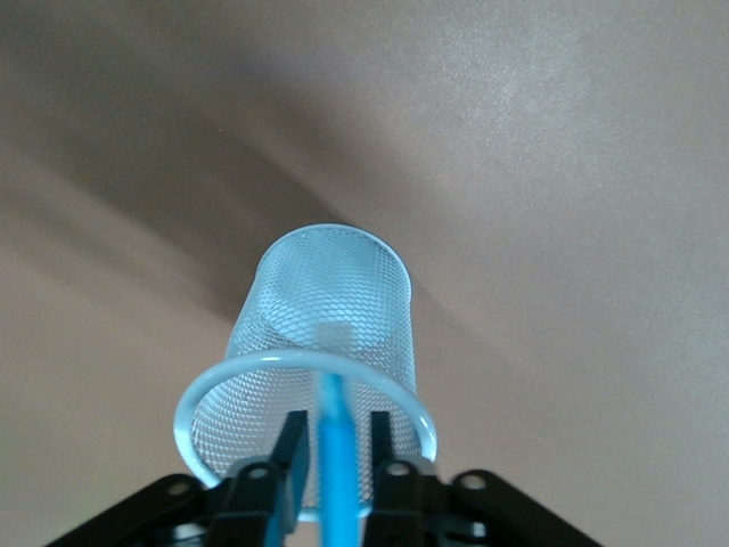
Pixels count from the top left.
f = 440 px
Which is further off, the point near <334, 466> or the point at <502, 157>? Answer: The point at <502, 157>.
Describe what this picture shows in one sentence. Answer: A black two-fingered gripper holds a bright blue stick-like object over a pale blue mesh cup on a plain greyish-beige surface.
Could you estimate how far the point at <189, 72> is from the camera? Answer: 6.7 inches.
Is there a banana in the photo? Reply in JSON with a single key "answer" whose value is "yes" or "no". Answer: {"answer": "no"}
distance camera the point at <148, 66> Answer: 6.7 inches.
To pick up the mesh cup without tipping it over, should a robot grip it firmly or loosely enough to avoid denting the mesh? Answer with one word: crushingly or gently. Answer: Gently
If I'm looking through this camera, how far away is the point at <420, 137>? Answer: 7.2 inches.
